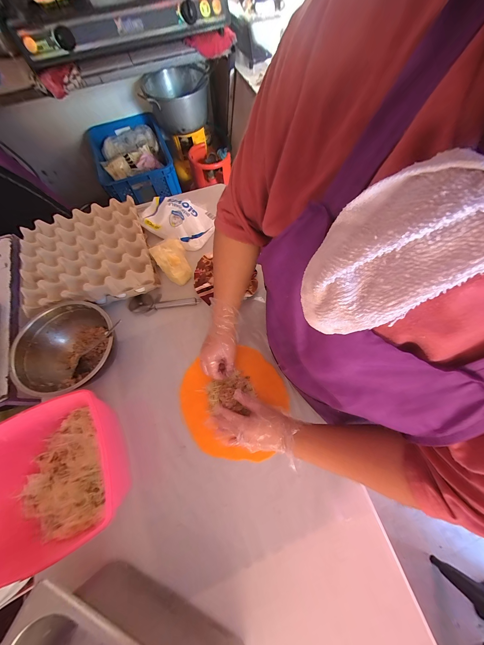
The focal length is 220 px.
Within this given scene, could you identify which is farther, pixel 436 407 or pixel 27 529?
pixel 27 529

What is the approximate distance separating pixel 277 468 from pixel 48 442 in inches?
18.03

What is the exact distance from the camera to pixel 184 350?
53.3cm

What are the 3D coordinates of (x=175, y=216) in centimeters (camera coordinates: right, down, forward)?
(-19.1, -30.2, 61.7)

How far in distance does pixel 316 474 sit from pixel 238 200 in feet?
1.624

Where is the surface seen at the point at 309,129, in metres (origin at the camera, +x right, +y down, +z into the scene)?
(0.055, -0.159, 0.178)

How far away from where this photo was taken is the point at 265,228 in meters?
0.257

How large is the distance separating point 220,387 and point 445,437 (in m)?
0.355

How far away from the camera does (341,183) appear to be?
0.546 feet

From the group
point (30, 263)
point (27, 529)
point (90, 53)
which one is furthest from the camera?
point (90, 53)

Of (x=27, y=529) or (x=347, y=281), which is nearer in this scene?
(x=347, y=281)

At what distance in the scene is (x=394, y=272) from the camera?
0.114m

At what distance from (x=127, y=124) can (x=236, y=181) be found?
4.752ft

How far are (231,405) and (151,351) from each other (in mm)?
243

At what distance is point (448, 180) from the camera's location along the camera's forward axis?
94 millimetres

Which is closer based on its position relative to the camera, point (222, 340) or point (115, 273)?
point (222, 340)

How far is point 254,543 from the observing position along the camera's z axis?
38.3cm

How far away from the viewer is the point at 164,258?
54.8 centimetres

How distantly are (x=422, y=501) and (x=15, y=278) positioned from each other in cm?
87.6

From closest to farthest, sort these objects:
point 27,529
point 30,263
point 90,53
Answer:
1. point 27,529
2. point 30,263
3. point 90,53

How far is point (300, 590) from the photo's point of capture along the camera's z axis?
349 millimetres

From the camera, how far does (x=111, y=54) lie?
2.529ft

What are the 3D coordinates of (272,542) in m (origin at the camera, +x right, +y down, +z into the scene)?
(0.053, 0.388, 0.381)
